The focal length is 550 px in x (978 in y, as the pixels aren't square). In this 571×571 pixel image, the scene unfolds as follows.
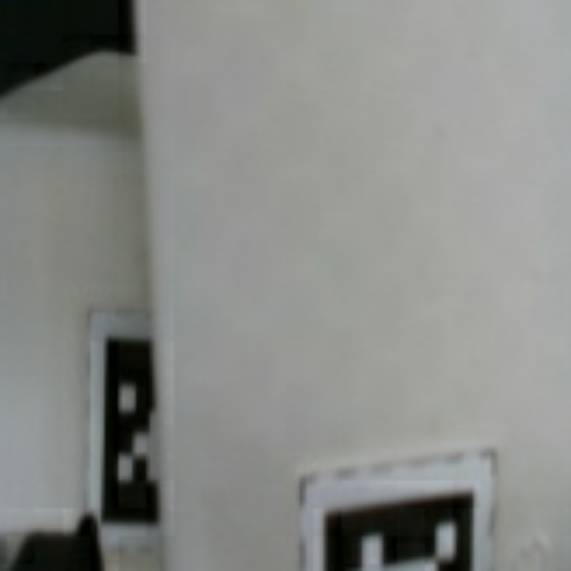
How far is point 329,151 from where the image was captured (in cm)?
6.2

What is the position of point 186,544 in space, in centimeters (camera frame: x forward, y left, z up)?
(6.6, 1.2, -1.7)

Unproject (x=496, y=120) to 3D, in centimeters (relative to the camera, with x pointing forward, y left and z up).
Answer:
(6.5, -2.5, 1.1)

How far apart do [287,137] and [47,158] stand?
1.83 inches

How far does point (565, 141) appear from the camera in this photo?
0.066 m

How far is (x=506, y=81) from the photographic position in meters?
0.064

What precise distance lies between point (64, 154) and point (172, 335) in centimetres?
3.7

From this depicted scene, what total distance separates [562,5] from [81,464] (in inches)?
3.33

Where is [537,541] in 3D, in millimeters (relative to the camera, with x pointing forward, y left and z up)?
(74, -35, -20)

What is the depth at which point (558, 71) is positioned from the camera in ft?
0.213

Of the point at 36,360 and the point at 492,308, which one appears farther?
the point at 36,360

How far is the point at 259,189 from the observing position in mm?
62

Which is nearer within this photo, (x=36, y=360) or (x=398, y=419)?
(x=398, y=419)

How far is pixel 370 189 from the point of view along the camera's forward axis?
0.064m

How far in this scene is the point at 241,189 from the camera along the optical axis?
2.43 inches

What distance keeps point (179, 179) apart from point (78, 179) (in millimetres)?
37

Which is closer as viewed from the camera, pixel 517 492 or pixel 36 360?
pixel 517 492

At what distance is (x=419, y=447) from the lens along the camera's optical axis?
6.9 centimetres

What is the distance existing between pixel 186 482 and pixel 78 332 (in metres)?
0.038

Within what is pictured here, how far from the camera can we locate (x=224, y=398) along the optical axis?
6.5cm

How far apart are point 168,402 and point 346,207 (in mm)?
24
